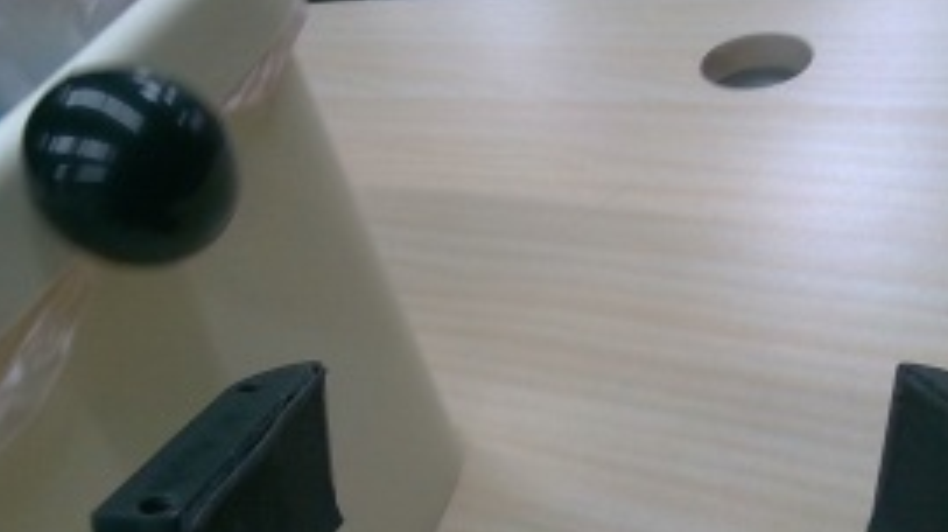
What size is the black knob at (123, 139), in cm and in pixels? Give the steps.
Actual span ≈ 2.5 cm
Opposite edges: (110, 71), (149, 263)
Span in pixels = √((149 − 110)² + (263 − 71)²) = 196 px
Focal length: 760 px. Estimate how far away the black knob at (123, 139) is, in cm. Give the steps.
Depth = focal length × actual span ÷ span in pixels = 760 × 2.5 ÷ 196 = 9.7 cm
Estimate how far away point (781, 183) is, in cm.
28.7
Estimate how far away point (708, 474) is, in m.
0.213
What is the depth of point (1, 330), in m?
0.098
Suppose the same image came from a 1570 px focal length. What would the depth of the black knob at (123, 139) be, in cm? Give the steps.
Depth = focal length × actual span ÷ span in pixels = 1570 × 2.5 ÷ 196 = 20.0 cm
